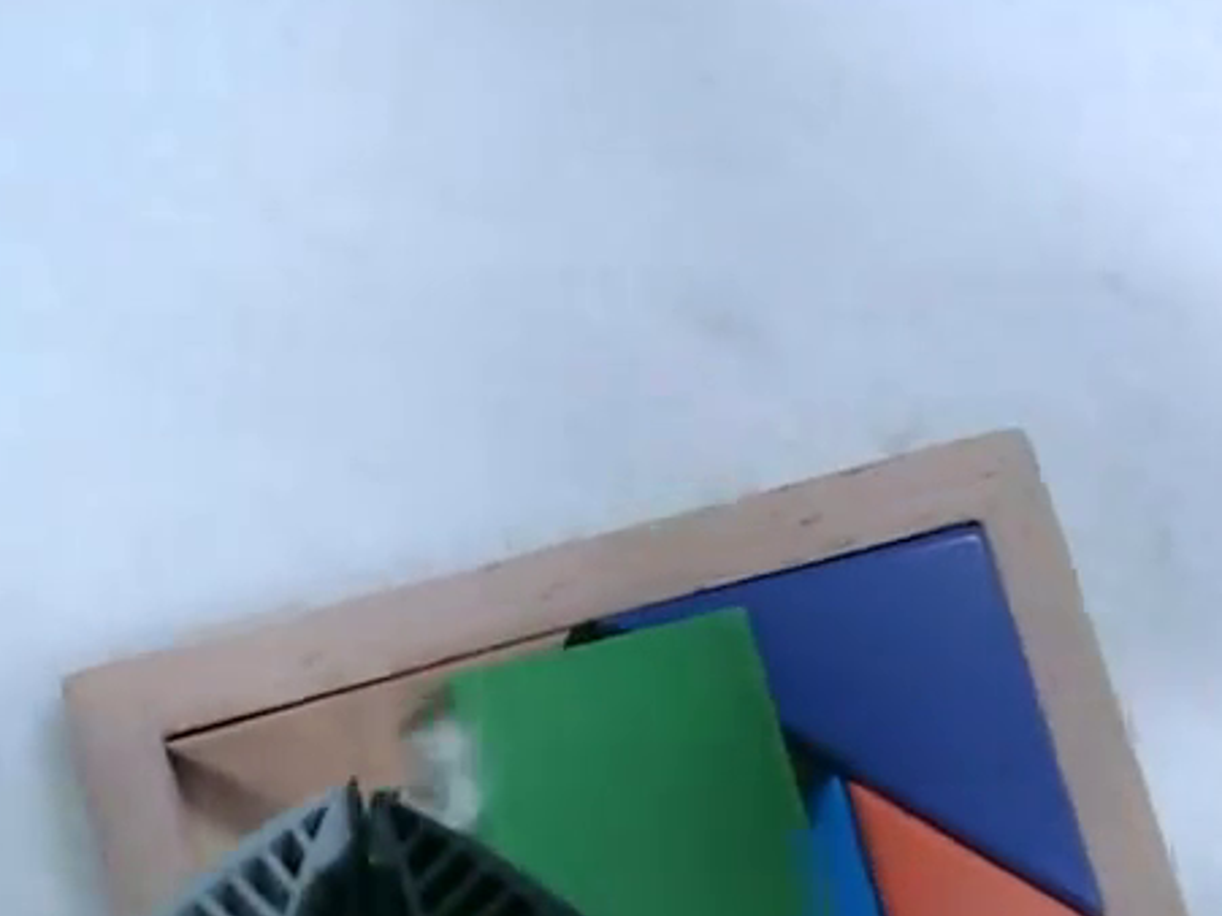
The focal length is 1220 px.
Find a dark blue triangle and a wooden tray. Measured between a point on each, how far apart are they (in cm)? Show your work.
Dark blue triangle: pixel (909, 678), depth ≈ 14.4 cm
Wooden tray: pixel (123, 749), depth ≈ 14.2 cm
Difference across the image ≈ 9.2 cm
Depth difference = 14.4 − 14.2 = 0.2 cm
Straight-line distance = √(difference across the image² + depth difference²) = √(9.2² + 0.2²) = 9.2 cm
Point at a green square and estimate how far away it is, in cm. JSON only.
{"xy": [651, 779], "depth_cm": 13.4}
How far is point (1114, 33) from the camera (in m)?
0.167
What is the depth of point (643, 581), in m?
0.145
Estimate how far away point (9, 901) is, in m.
0.147
